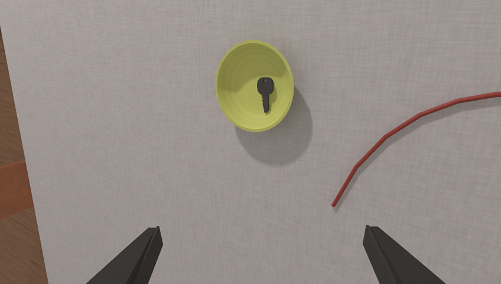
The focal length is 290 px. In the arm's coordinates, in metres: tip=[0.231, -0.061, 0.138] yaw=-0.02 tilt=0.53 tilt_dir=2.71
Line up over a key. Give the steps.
Key: pixel (265, 91)
Going straight down, the gripper lands at: (356, 134)
Error right in the picture ≈ -0.094 m
Error up in the picture ≈ 0.040 m
Picture right, in the arm's axes = (cos(yaw), sin(yaw)) = (cos(-0.02), sin(-0.02)) = (1.000, -0.020)
Picture up, in the arm's axes = (-sin(yaw), cos(yaw)) = (0.020, 1.000)
Move = error right * picture right + error up * picture up = -0.094 * (1.000, -0.020) + 0.040 * (0.020, 1.000) = (-0.093, 0.042) m
Goal = tip + move = (0.231, -0.061) + (-0.093, 0.042) = (0.138, -0.019) m
Distance to move = sqrt((-0.093)^2 + 0.042^2) = 0.102 m
Lined up before moving (within 0.02 m)? 0.102 >= 0.02, so no
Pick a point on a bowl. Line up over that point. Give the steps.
Bowl: pixel (243, 85)
Going straight down, the gripper lands at: (356, 134)
Error right in the picture ≈ -0.124 m
Error up in the picture ≈ 0.047 m
Picture right, in the arm's axes = (cos(yaw), sin(yaw)) = (cos(-0.02), sin(-0.02)) = (1.000, -0.020)
Picture up, in the arm's axes = (-sin(yaw), cos(yaw)) = (0.020, 1.000)
Move = error right * picture right + error up * picture up = -0.124 * (1.000, -0.020) + 0.047 * (0.020, 1.000) = (-0.123, 0.049) m
Goal = tip + move = (0.231, -0.061) + (-0.123, 0.049) = (0.108, -0.012) m
Distance to move = sqrt((-0.123)^2 + 0.049^2) = 0.132 m
Lined up before moving (within 0.02 m)? 0.132 >= 0.02, so no
